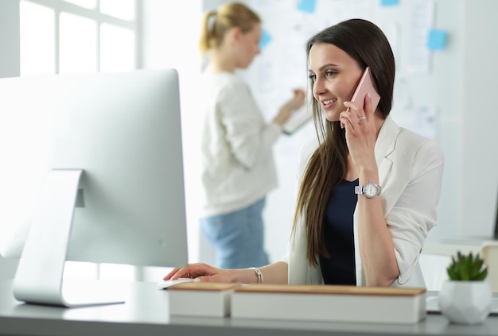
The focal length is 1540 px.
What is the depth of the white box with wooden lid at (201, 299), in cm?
279.9
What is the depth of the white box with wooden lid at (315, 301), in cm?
274.4
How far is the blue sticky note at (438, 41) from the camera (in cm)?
657.2
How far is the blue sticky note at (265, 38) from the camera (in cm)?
748.2
